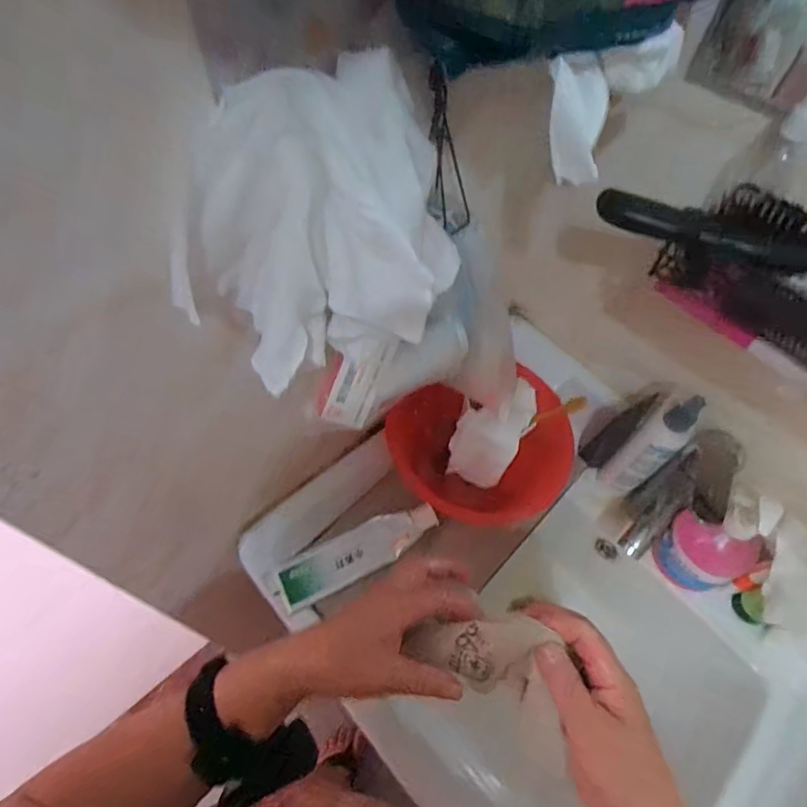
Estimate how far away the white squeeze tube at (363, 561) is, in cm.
55.4
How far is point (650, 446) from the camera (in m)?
0.561
